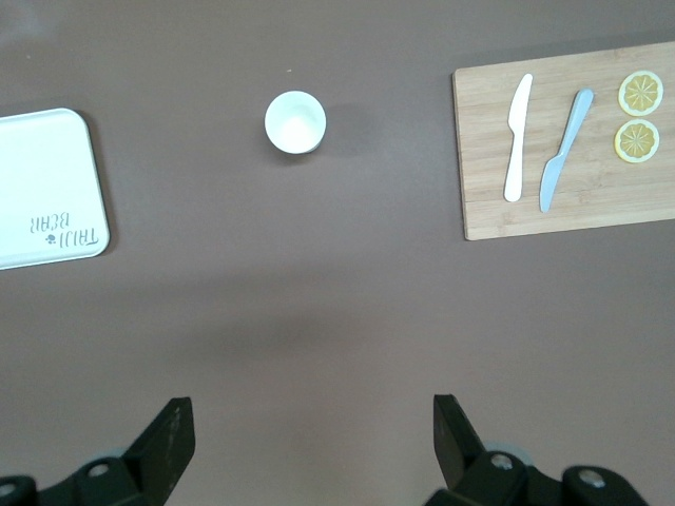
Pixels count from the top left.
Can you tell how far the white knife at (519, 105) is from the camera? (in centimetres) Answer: The camera is 56.2 cm from the white knife at (519, 105).
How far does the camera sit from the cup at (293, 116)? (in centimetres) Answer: About 55.5 cm.
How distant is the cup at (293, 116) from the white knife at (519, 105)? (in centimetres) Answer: Best guess: 31.2 cm.
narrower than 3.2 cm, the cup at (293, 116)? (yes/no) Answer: No
